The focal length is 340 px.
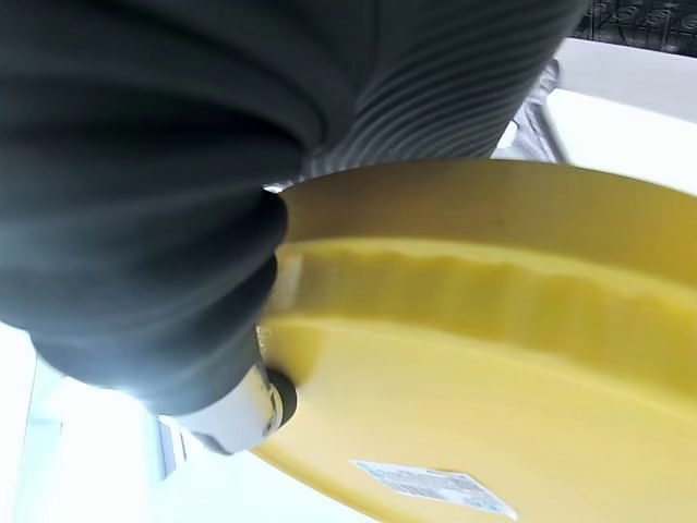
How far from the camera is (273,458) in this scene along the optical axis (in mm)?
170

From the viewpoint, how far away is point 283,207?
7.0 cm

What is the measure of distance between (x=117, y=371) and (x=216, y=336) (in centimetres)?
1.9

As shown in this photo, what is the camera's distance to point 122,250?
5.1 cm

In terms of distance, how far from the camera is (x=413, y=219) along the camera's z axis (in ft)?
0.236

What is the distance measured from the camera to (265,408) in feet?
0.310

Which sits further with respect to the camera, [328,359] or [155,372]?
[328,359]

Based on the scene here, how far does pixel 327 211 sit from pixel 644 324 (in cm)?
6.2

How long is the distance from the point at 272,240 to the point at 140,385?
3.9cm

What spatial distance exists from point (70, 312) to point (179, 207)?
0.025m

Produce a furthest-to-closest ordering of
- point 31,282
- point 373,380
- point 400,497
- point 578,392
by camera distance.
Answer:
point 400,497 > point 373,380 > point 578,392 > point 31,282

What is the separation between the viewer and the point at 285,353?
10.2 cm

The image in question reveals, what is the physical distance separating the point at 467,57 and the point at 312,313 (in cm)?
6.1

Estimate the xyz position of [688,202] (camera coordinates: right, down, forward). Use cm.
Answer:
(5.9, -1.0, 6.3)

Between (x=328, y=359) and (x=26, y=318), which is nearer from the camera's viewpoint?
(x=26, y=318)

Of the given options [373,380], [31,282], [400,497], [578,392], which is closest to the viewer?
[31,282]

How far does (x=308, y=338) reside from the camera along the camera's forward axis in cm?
9.1

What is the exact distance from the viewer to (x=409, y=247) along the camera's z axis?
0.228 feet

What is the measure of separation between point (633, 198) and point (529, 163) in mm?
19

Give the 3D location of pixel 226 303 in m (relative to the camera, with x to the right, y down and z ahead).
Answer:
(-0.023, 0.008, 0.064)

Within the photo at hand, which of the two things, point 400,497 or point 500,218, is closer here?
point 500,218

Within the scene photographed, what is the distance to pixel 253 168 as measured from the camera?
0.057m

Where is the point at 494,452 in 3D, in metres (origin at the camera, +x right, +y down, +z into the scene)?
(0.044, 0.058, 0.104)
